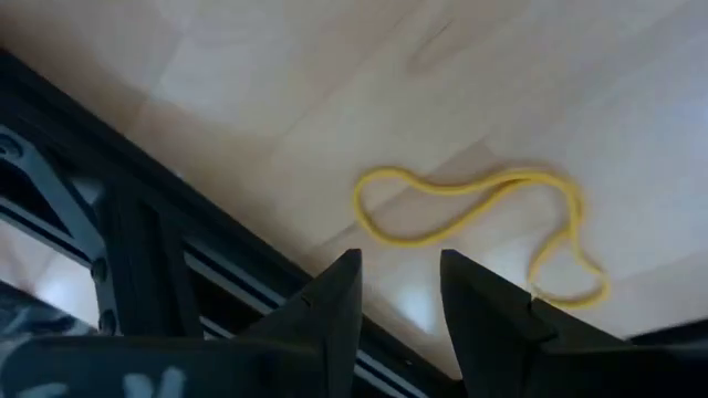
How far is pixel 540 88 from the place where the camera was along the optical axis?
0.364 feet

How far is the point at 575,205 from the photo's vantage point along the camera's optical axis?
135 mm

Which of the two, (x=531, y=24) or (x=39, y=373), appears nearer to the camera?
(x=39, y=373)

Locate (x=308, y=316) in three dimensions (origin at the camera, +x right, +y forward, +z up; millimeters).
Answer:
(-9, 64, -21)

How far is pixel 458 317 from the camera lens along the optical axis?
8.8cm

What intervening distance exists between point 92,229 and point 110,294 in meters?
0.026

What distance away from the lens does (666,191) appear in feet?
0.412

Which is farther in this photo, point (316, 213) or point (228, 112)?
point (316, 213)

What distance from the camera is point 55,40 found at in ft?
0.418

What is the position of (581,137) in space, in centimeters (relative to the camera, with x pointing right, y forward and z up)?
(7.5, 11.9, 2.2)

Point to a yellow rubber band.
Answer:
(476, 210)

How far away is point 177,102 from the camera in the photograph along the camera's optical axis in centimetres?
13.6

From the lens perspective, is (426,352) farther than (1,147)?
Yes

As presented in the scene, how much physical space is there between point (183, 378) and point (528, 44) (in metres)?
0.115

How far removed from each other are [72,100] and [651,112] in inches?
8.16

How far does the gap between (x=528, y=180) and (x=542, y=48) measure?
4.7 centimetres

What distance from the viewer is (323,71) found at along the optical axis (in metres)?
0.119

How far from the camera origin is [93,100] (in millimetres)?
141
